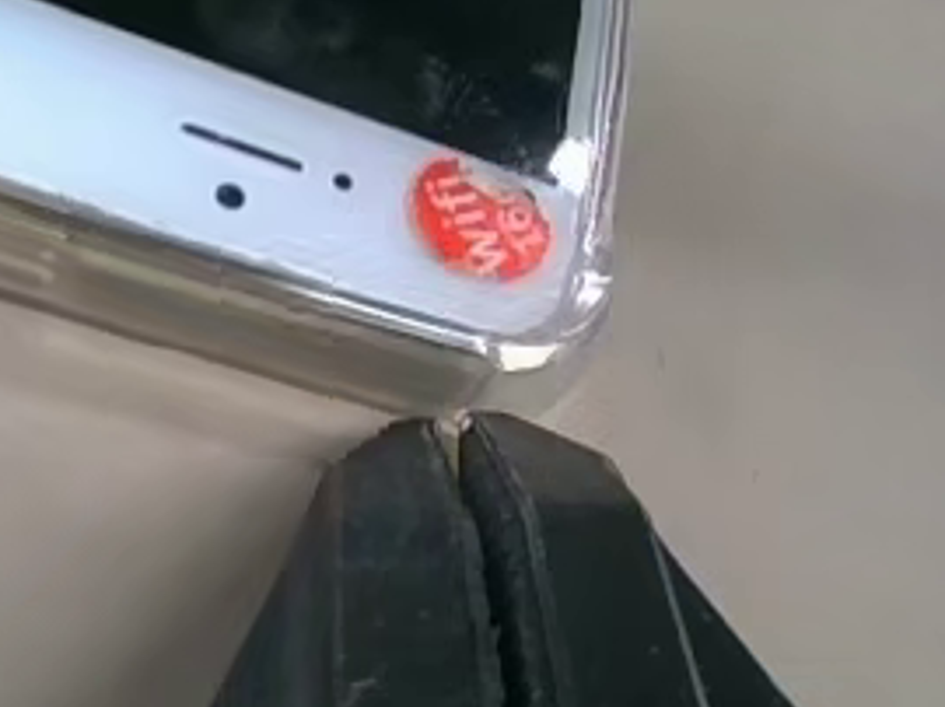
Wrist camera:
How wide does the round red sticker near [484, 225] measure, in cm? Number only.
1.1
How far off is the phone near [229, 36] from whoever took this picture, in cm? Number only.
10.5
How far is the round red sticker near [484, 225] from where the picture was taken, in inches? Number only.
4.1
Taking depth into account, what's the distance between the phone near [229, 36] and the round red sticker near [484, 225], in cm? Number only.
2.4
